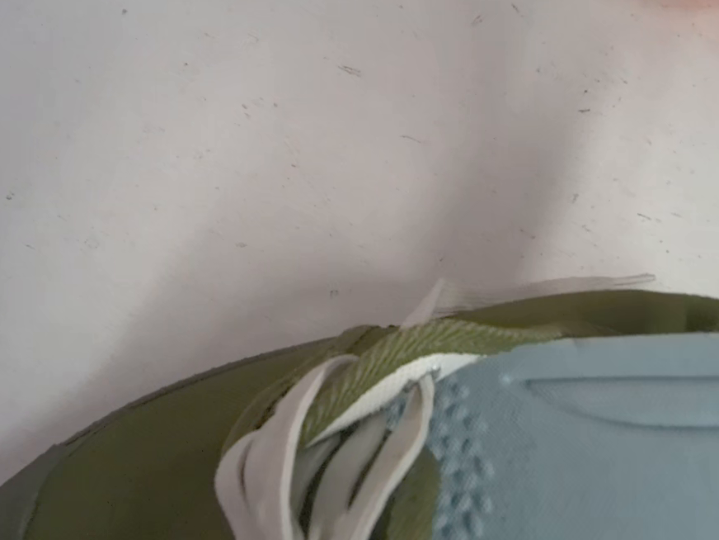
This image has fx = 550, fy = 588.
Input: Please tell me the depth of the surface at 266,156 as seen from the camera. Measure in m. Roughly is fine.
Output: It's 0.23 m away.
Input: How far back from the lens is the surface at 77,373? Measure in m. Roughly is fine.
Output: Depth: 0.20 m.
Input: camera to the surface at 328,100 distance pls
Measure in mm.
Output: Its depth is about 236 mm.
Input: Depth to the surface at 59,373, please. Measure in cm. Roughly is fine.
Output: The depth is 20 cm.
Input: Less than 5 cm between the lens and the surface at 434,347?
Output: No.
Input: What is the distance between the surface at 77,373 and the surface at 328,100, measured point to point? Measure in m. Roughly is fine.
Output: Looks like 0.14 m.
